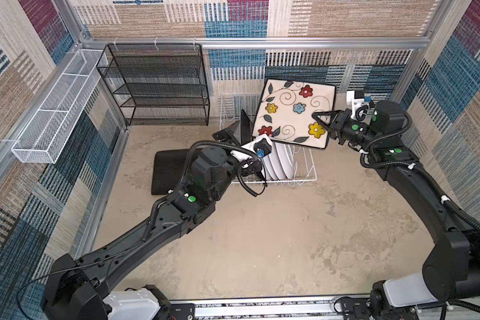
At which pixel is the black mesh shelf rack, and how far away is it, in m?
(156, 84), 1.117 m
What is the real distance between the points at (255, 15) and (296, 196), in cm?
63.8
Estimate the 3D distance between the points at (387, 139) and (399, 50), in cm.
59.0
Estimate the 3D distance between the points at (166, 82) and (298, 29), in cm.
54.8
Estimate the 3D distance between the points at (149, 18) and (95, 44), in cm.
21.5
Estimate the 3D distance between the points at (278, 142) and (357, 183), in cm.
44.4
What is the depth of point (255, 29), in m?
0.947
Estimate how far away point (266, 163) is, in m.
0.897
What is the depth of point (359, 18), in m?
0.919
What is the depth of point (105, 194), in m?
1.036
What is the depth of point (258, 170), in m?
0.689
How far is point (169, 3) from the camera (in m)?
0.866
